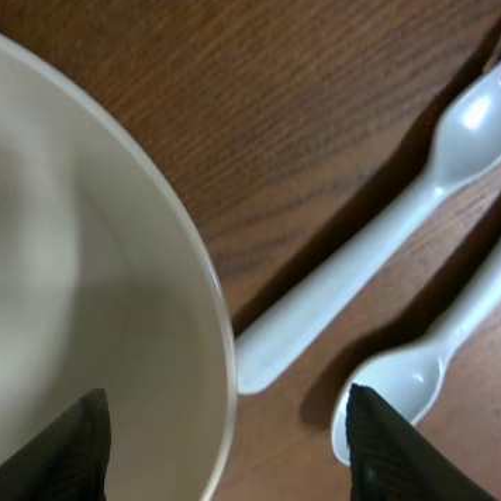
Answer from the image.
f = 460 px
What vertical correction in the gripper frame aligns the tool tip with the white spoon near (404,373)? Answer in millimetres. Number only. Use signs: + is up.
-40
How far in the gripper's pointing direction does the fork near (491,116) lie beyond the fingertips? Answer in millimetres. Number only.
74
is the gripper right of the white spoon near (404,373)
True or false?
false
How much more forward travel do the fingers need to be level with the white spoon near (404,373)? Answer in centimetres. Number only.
6.1
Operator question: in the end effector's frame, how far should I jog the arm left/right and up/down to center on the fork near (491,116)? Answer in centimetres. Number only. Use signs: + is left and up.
-8.5, 4.9
